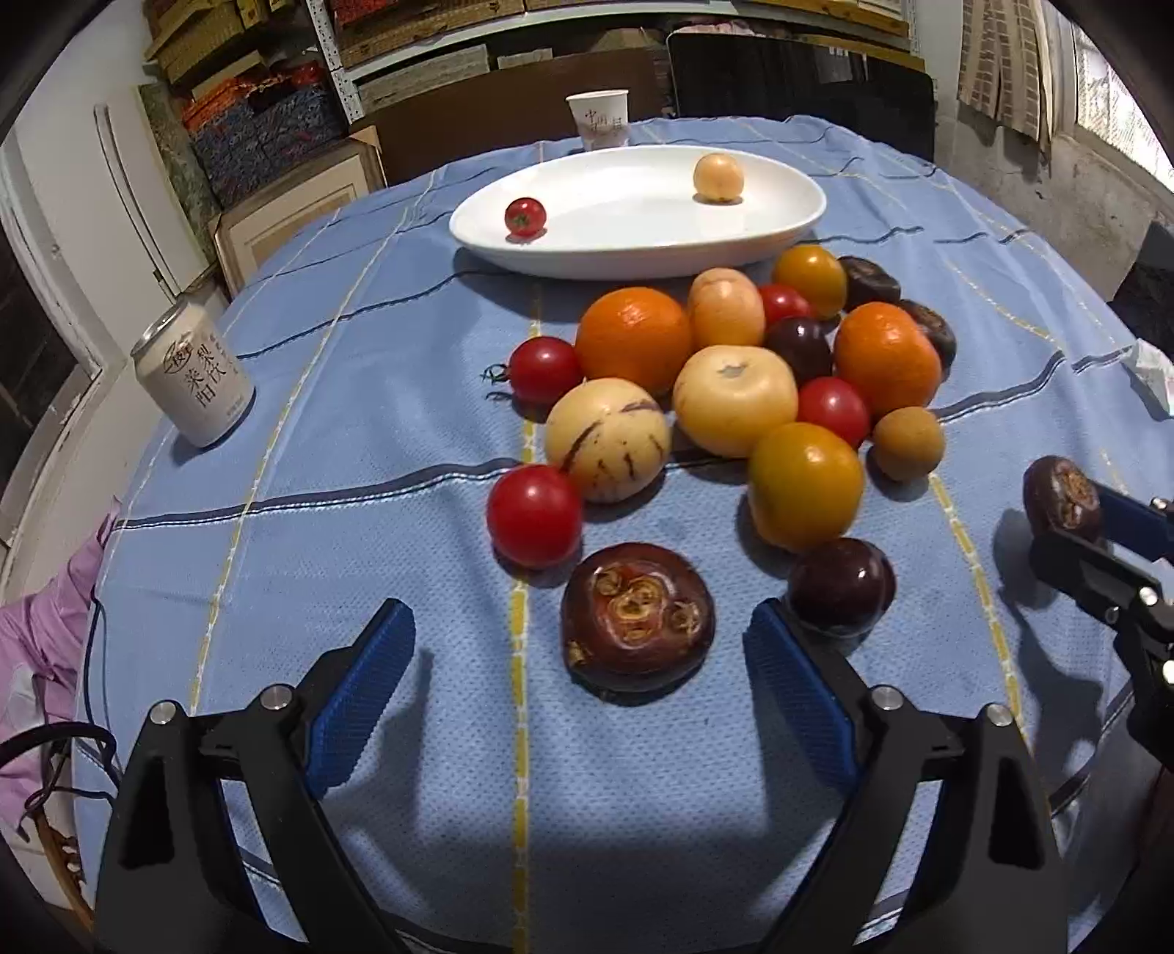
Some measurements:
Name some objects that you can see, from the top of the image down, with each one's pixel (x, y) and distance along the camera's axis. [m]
white paper cup: [600, 117]; 0.385 m
white oval plate: [632, 213]; 0.287 m
red cherry tomato: [526, 217]; 0.260 m
red cherry tomato: [781, 301]; 0.167 m
red cherry tomato: [541, 370]; 0.169 m
pale yellow apple: [726, 398]; 0.136 m
red cherry tomato: [832, 403]; 0.134 m
red cherry tomato: [534, 513]; 0.125 m

